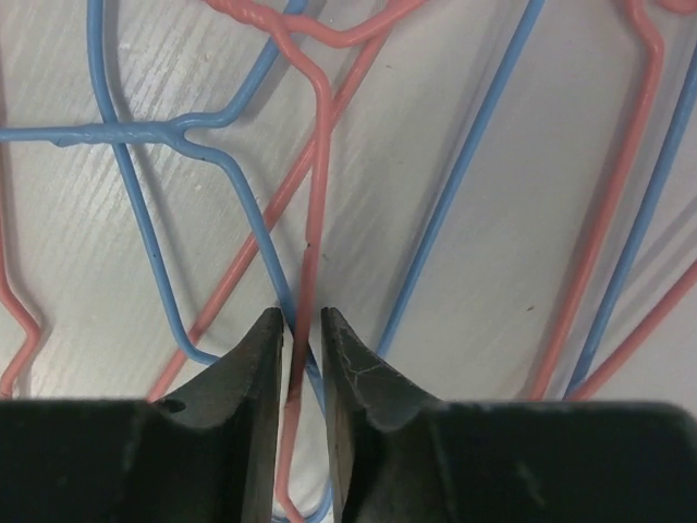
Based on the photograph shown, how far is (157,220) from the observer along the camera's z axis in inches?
5.47

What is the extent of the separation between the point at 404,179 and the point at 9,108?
0.116 m

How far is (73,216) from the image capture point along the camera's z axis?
136 mm

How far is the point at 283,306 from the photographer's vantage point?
0.149 meters

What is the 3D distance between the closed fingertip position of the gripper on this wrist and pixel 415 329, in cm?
3.8

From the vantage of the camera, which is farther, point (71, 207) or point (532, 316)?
point (532, 316)

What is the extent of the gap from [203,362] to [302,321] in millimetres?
36

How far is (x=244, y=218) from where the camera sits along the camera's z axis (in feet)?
0.463

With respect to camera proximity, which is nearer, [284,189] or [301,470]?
[284,189]

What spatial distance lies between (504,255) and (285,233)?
2.70 inches

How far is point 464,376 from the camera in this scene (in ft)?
0.542

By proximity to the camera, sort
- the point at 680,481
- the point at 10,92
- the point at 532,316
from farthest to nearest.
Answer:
1. the point at 532,316
2. the point at 10,92
3. the point at 680,481

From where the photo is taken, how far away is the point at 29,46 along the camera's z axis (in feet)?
0.395

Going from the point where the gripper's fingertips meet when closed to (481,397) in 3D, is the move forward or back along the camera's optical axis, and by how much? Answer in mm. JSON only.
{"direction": "forward", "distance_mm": 20}

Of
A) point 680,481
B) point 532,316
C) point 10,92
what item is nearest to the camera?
point 680,481

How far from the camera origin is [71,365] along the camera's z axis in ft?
0.501

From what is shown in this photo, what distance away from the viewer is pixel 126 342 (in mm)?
151

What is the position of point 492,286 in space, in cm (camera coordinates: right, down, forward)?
(4.6, 0.8, 15.5)

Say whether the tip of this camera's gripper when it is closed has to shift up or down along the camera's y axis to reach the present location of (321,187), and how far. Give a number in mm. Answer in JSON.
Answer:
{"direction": "up", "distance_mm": 39}

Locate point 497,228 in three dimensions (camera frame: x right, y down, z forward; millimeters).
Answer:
(45, -10, 148)

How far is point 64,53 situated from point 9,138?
29 mm

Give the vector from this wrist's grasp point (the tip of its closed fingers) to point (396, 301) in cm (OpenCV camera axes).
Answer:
(3.1, -0.5, 0.5)

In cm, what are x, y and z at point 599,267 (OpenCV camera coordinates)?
(7.9, 0.2, 15.6)

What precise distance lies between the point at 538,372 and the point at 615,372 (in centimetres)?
2.7

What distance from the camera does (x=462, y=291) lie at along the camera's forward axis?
15.4cm

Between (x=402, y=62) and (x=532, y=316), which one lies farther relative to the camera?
(x=532, y=316)

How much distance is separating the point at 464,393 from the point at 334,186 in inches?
3.38
